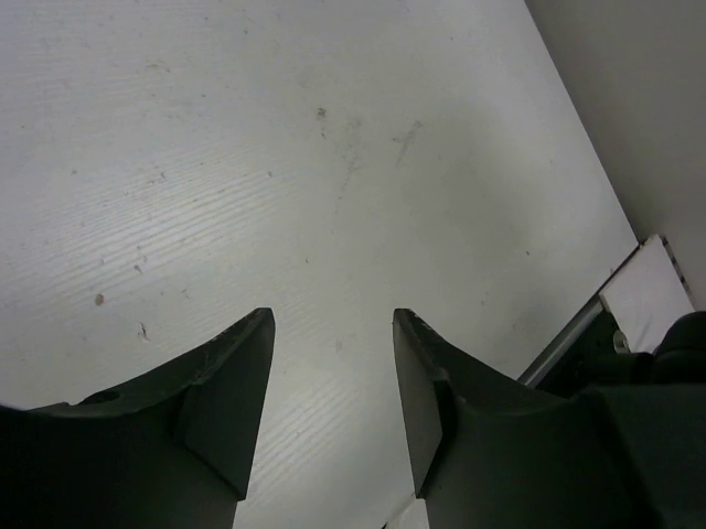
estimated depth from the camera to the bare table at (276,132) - 29.9 centimetres
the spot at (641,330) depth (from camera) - 49.3 centimetres
